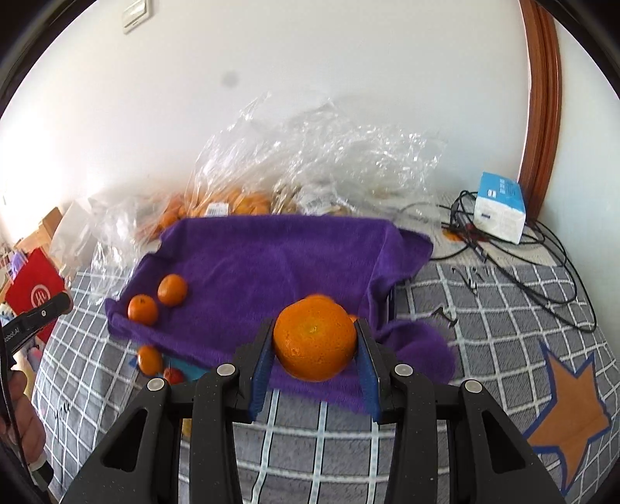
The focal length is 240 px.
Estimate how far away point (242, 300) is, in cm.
26.1
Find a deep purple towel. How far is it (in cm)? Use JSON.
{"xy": [244, 268], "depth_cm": 29.9}
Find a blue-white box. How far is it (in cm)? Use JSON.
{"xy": [500, 209], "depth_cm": 26.8}
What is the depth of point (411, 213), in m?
0.34
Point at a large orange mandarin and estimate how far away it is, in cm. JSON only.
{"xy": [315, 340], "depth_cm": 9.5}
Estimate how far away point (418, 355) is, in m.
0.15
